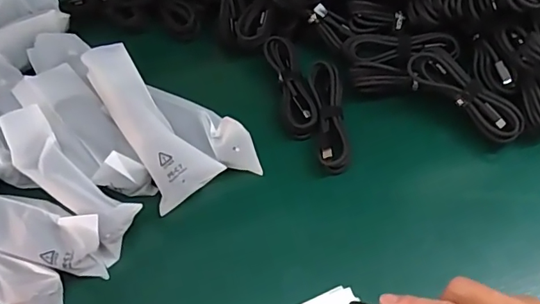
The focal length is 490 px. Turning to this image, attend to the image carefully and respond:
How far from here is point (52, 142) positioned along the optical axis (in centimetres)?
42.0

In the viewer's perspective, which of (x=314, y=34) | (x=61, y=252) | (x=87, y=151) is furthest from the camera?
(x=314, y=34)

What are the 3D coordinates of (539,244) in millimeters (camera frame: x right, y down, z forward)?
(211, 72, 374)

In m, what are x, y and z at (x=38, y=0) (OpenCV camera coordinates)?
(-0.247, -0.162, 0.529)

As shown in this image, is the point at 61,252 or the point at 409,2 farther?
the point at 409,2

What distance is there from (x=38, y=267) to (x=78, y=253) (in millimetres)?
31

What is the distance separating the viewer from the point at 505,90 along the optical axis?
0.42 m

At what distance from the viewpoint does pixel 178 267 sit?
42.4cm

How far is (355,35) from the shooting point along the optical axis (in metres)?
0.47

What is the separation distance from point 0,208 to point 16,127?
0.07m

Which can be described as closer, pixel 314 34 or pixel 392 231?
pixel 392 231

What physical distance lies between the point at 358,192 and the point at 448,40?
0.559 ft

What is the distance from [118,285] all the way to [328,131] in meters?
0.22

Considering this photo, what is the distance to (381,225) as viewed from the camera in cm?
42.1

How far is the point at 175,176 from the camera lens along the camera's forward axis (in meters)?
0.41

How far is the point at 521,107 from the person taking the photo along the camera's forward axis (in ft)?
1.36

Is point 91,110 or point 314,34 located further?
point 314,34

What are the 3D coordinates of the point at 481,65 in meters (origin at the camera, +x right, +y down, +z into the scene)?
(0.192, -0.079, 0.432)

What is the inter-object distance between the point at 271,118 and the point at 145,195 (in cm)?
13.4

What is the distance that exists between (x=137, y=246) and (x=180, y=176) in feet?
0.23

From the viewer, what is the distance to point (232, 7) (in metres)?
0.49

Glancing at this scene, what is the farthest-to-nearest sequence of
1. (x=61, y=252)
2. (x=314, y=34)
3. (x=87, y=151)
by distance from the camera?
(x=314, y=34)
(x=87, y=151)
(x=61, y=252)

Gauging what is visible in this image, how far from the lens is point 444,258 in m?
0.39
